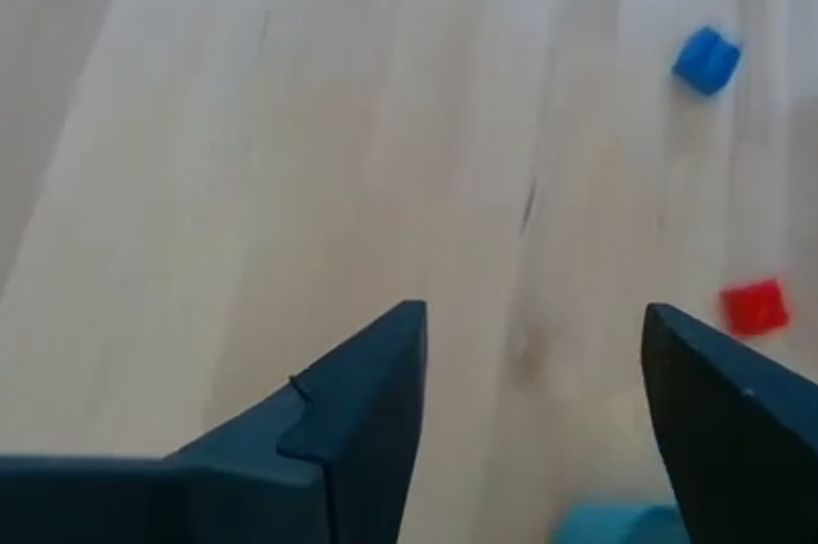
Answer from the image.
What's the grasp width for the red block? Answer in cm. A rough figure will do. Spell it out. Four centimetres.
